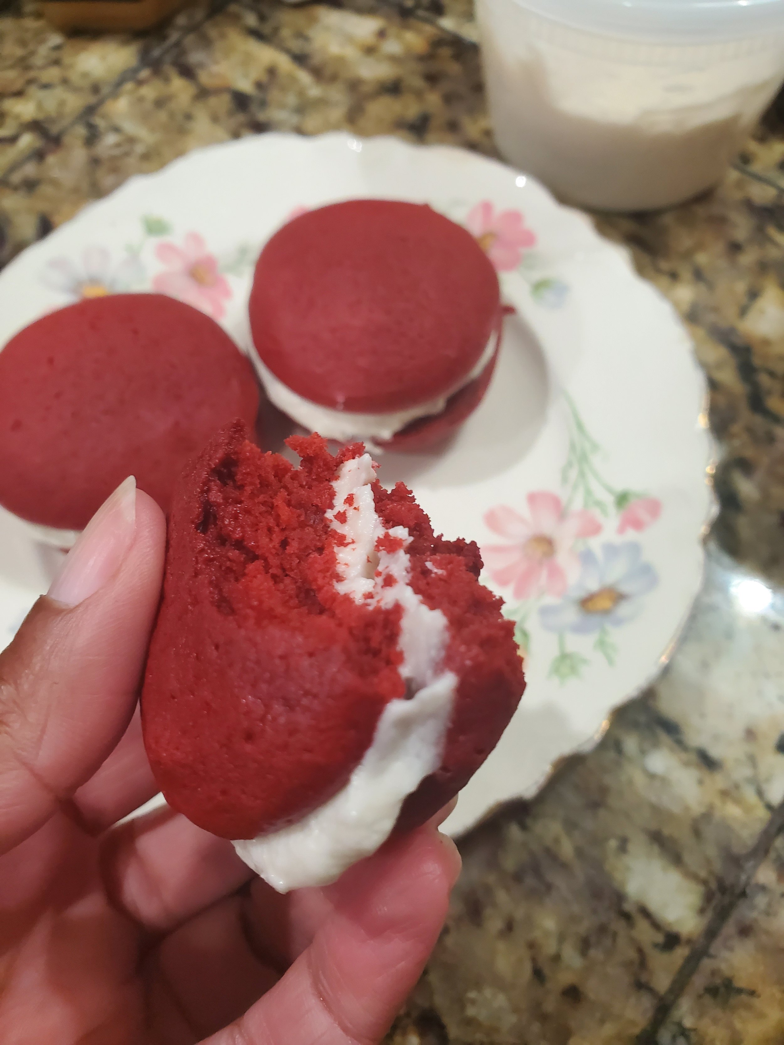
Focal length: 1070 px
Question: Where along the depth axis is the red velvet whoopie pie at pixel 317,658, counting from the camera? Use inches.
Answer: 4.8 inches.

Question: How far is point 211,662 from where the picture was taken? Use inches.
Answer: 5.1 inches.

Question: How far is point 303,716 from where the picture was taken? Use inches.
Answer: 4.8 inches.

